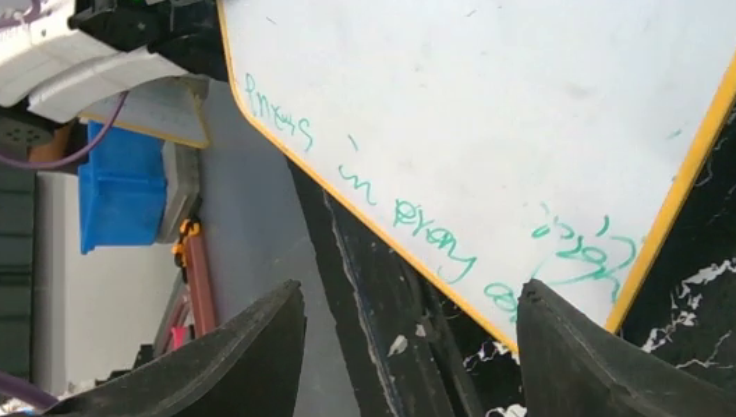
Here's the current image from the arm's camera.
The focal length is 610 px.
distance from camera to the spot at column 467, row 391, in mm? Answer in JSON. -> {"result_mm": 405}
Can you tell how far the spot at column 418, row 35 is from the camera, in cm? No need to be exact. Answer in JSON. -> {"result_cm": 30}
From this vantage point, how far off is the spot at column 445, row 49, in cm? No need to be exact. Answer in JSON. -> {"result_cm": 28}
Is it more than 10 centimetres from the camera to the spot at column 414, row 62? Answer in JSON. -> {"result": true}
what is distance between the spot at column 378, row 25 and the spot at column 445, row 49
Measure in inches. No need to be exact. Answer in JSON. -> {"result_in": 2}
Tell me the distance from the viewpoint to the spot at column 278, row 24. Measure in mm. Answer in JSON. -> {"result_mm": 397}
